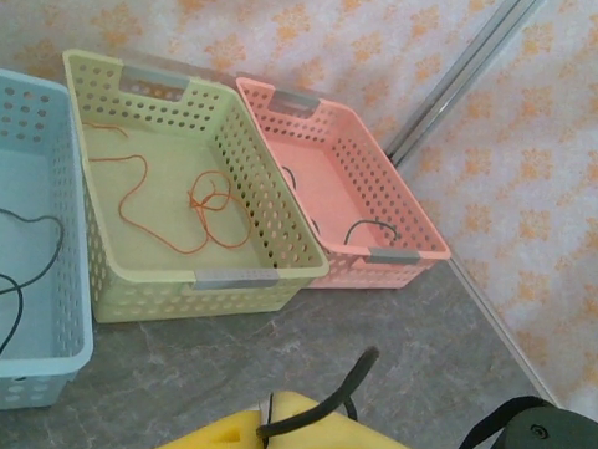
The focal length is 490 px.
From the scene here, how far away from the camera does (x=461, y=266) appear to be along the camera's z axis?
0.84 meters

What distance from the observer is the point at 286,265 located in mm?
503

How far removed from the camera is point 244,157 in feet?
1.90

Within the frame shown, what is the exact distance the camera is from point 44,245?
410mm

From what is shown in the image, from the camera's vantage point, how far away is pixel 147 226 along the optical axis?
486 mm

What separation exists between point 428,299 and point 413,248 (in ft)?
0.25

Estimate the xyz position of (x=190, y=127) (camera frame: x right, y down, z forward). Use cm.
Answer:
(-13.7, -12.3, 61.6)

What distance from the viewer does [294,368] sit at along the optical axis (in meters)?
0.47

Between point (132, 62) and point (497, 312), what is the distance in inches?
25.84

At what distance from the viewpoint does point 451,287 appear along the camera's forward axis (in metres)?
0.71

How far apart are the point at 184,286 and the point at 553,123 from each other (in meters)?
0.63

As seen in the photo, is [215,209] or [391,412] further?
[215,209]

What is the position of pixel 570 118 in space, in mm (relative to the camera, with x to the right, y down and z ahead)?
(387, -151, 734)

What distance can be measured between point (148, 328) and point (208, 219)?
162 millimetres

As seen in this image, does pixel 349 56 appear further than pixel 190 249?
Yes

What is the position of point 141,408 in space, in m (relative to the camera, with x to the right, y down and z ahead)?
(-0.122, 0.142, 0.363)

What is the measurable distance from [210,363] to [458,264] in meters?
0.52

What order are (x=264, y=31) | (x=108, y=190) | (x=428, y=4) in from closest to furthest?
(x=108, y=190), (x=264, y=31), (x=428, y=4)

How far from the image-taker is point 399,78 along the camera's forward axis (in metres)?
0.82

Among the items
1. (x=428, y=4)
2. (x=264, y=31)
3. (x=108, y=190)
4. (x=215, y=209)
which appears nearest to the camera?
(x=108, y=190)

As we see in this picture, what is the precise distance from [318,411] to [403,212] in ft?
1.96

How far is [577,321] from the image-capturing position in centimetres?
71.7

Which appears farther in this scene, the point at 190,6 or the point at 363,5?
the point at 363,5
